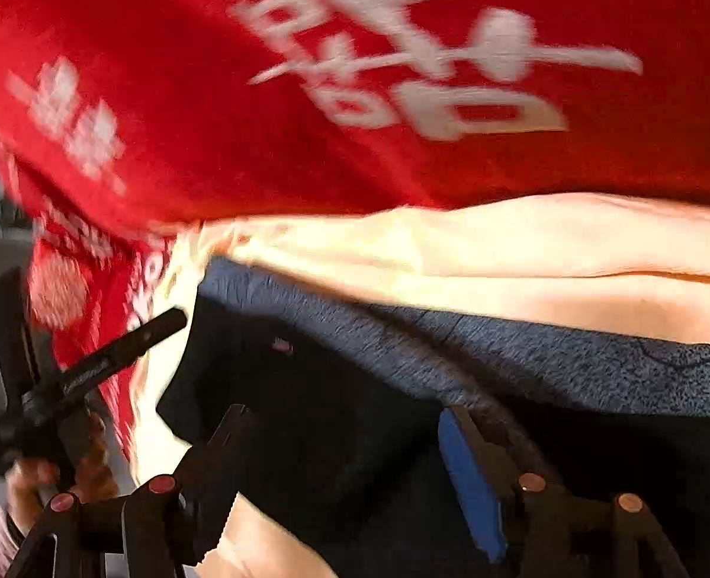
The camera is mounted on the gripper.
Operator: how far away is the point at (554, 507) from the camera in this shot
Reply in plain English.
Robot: The point at (554, 507) has a depth from the camera of 0.061m.
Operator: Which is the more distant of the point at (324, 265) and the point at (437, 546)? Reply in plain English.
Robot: For the point at (324, 265) versus the point at (437, 546), the deeper object is the point at (324, 265).
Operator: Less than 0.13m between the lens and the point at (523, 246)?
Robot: No.
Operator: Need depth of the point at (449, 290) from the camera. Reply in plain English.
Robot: The camera is separated from the point at (449, 290) by 0.210m.
